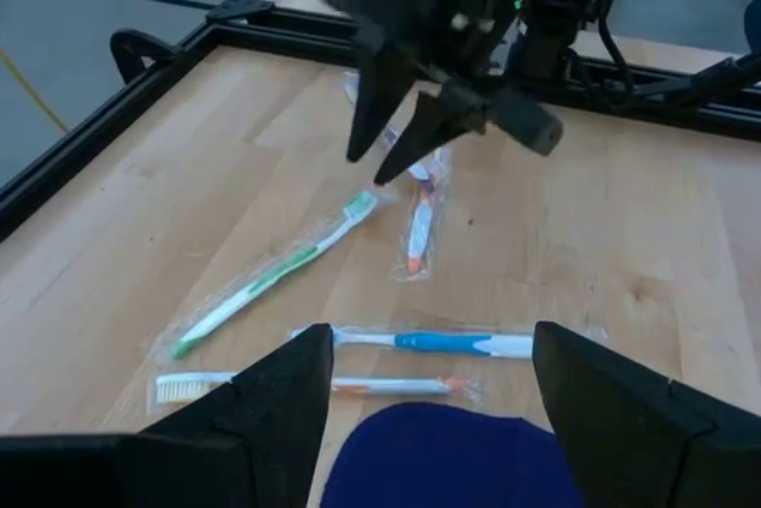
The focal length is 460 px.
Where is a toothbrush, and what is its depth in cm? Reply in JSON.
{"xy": [364, 202], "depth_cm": 36.8}
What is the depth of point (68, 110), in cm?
189.6
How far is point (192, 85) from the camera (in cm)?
47.2
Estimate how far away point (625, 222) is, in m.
0.363
